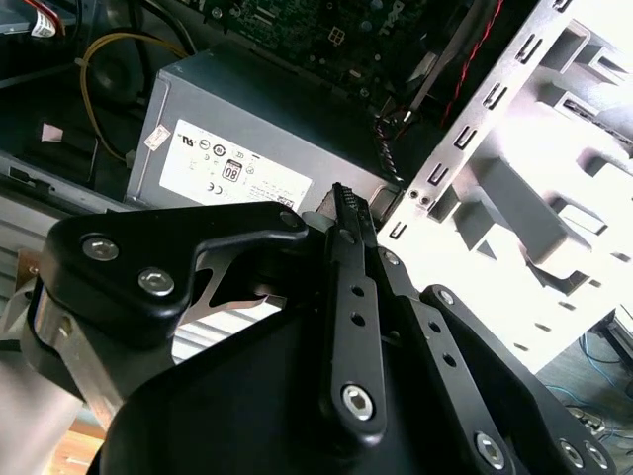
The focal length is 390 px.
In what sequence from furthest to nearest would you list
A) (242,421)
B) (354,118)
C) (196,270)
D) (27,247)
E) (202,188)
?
(27,247), (354,118), (202,188), (196,270), (242,421)

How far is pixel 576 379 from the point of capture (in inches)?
68.40

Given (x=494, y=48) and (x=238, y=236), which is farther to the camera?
(x=494, y=48)

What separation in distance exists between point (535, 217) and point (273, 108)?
0.202 meters

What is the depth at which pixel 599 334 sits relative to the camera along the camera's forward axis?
3.696 feet

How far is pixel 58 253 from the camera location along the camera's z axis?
72 mm

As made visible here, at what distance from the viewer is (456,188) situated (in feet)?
1.250

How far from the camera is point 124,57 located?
327mm

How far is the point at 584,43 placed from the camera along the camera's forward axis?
27.5cm

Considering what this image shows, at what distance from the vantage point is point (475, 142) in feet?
0.615

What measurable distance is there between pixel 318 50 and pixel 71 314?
0.291 meters

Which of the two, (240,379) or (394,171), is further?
(394,171)

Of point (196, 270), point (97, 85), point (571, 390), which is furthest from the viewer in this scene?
point (571, 390)

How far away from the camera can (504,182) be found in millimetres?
341

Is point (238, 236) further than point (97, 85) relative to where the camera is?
No

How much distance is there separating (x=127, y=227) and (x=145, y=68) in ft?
0.989

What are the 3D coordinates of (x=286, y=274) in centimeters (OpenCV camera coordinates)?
(-0.8, 1.2, 11.4)

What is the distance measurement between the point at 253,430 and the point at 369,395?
0.066 ft

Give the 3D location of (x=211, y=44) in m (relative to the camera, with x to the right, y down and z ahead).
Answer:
(-0.086, -0.157, 0.321)

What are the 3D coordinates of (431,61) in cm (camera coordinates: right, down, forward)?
(7.1, -10.5, 23.7)

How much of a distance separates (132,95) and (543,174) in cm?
38.4

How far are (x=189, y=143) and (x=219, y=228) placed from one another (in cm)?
12.8

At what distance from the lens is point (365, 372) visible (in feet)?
0.234
